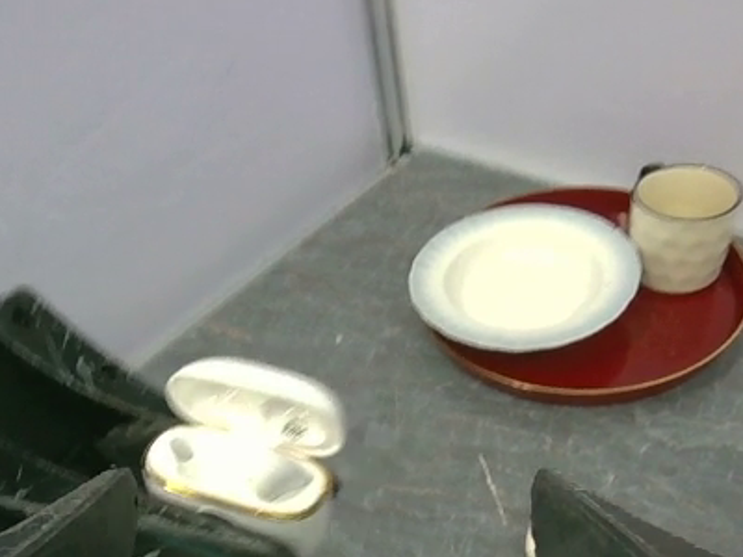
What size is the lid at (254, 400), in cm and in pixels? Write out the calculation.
True size ~ 5.1 cm
Opposite edges: (172, 375), (345, 428)
Size in the image = sqrt((345 - 172)**2 + (428 - 375)**2) = 181 px
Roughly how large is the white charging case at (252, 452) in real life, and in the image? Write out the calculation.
True size ~ 4.8 cm
Opposite edges: (174, 429), (331, 475)
Size in the image = sqrt((331 - 174)**2 + (475 - 429)**2) = 164 px
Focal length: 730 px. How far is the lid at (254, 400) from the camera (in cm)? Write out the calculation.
Depth = focal length * true size / size in the image = 730 * 5.1 / 181 = 20.6 cm
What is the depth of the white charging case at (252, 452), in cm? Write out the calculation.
Depth = focal length * true size / size in the image = 730 * 4.8 / 164 = 21.4 cm
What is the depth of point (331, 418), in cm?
19.7
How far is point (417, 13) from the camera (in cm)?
85.8
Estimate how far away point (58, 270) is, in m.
0.716
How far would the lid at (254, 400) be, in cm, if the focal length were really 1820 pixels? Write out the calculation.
Depth = focal length * true size / size in the image = 1820 * 5.1 / 181 = 51.3 cm
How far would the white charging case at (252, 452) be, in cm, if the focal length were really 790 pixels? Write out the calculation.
Depth = focal length * true size / size in the image = 790 * 4.8 / 164 = 23.1 cm
